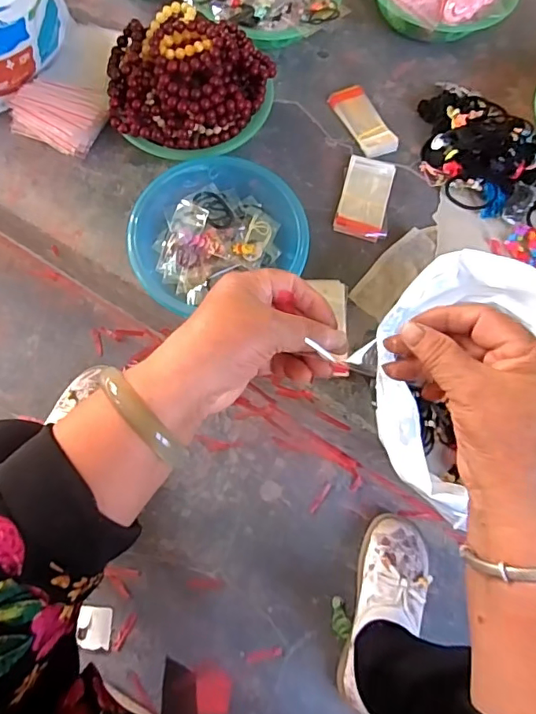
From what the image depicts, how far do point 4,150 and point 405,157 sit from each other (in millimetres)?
619

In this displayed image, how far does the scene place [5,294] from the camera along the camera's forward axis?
0.848 meters

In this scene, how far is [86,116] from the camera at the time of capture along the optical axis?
664 mm

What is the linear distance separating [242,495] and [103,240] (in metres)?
0.436

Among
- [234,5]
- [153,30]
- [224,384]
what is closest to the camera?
[224,384]

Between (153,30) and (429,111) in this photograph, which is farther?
(429,111)

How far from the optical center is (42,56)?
2.207 feet

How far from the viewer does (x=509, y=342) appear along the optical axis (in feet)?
0.974

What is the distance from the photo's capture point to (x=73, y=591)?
287mm

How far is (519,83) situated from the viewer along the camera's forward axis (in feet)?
2.690

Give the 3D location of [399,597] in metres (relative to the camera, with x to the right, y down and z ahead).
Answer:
(0.165, 0.306, 0.740)

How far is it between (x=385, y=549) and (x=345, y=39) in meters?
0.793

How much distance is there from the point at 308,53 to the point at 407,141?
0.223m

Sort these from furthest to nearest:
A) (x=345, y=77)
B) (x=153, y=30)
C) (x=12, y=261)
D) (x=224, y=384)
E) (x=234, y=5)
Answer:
(x=12, y=261) > (x=345, y=77) > (x=234, y=5) > (x=153, y=30) > (x=224, y=384)

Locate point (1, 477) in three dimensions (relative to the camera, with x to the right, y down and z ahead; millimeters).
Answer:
(-150, 66, 280)

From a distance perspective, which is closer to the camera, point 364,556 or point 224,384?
point 224,384

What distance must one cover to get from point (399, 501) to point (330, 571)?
0.471 feet

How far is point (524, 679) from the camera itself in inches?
11.21

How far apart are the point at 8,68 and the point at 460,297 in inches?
26.89

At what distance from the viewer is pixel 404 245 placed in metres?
0.717

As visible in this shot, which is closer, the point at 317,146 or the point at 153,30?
the point at 153,30

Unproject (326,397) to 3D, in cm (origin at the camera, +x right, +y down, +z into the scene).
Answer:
(7.0, 4.6, 67.0)

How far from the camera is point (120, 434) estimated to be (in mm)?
280
